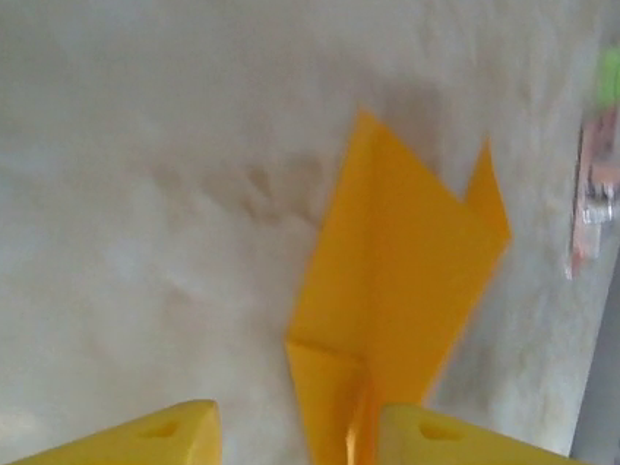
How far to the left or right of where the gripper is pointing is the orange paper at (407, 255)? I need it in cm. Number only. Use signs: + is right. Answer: +4.4
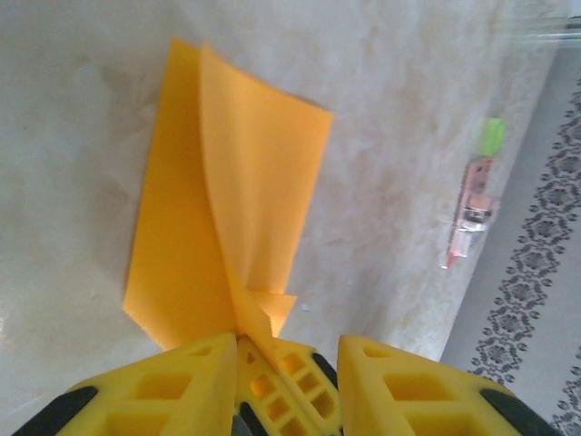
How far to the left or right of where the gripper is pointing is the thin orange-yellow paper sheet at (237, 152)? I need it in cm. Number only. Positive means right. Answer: -2.2
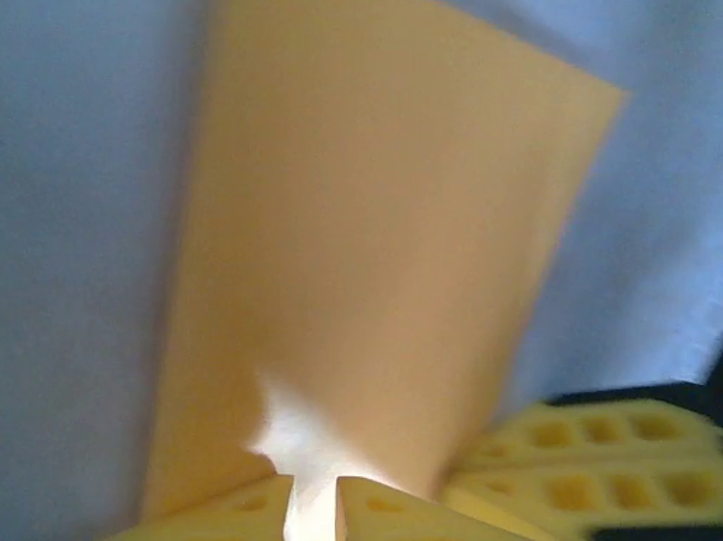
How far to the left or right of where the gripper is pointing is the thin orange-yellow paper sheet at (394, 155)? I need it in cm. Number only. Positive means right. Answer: +1.2
